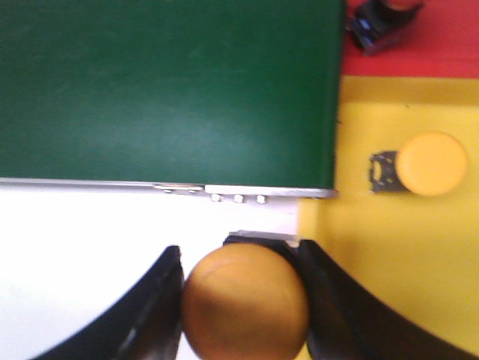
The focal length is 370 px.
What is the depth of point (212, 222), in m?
0.294
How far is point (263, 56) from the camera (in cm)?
23.3
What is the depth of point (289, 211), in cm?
29.0
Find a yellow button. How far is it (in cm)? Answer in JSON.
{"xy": [431, 163], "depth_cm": 20.8}
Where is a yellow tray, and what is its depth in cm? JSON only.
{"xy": [408, 245], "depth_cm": 27.6}
